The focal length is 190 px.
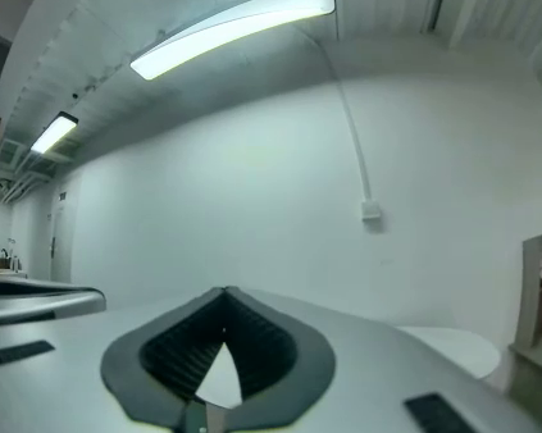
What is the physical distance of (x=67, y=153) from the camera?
175.6 centimetres

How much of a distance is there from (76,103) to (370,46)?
8.950ft

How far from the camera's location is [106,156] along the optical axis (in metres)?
1.58

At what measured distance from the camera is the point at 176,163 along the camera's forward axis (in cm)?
131.7

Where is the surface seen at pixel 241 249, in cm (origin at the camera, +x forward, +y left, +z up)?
(113.4, 16.9, -19.5)

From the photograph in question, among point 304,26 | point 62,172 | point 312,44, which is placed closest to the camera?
point 304,26

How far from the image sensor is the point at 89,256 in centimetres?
148.4

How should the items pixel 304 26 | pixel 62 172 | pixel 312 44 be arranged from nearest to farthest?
pixel 304 26 < pixel 312 44 < pixel 62 172

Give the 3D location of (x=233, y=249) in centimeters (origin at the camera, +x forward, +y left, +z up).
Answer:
(114.4, 21.7, -19.9)

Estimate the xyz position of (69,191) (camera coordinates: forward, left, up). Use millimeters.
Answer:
(1752, 2729, 251)

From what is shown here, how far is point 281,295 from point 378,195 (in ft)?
2.42

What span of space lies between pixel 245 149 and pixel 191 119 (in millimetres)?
594

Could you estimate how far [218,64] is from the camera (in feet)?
4.01

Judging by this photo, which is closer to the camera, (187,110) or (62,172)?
(187,110)

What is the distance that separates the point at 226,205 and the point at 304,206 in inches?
18.65

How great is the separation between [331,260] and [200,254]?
77.7 centimetres

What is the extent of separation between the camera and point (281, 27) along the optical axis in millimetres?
990

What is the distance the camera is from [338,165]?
1.06 meters

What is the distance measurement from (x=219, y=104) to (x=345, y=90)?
35.83 inches

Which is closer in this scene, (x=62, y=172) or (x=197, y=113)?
(x=197, y=113)

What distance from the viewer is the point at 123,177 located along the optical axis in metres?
1.46

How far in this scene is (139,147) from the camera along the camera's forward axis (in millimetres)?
1453
